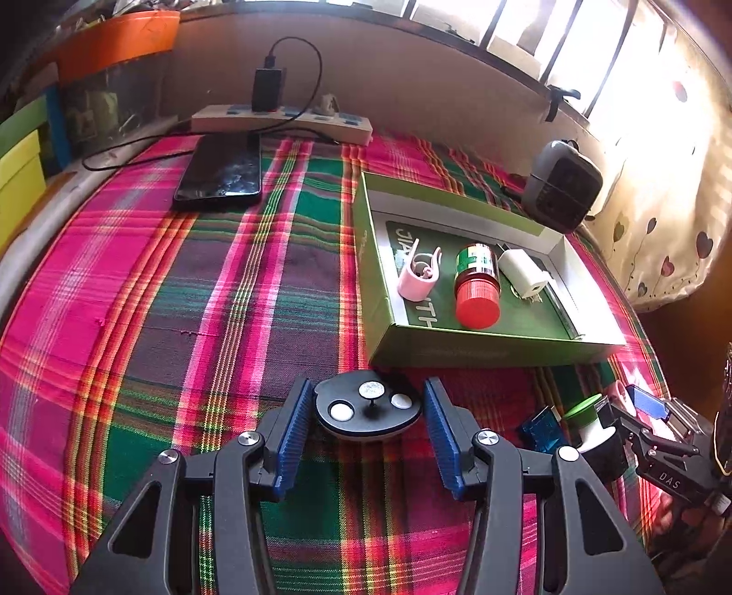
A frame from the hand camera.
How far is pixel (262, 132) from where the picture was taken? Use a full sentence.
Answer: In this image, the depth of pixel (262, 132) is roughly 295 millimeters.
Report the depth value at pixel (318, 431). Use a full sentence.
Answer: Seen from the camera, pixel (318, 431) lies at a depth of 117 millimeters.
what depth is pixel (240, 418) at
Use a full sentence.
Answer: Pixel (240, 418) is at a depth of 111 millimeters.
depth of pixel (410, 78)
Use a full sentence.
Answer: Seen from the camera, pixel (410, 78) lies at a depth of 348 millimeters.
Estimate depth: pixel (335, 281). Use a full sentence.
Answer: Pixel (335, 281) sits 173 millimeters from the camera.
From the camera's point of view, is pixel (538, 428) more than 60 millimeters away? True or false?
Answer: true
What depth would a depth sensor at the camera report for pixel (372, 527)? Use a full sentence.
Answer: Pixel (372, 527) lies at roughly 96 millimeters from the camera.
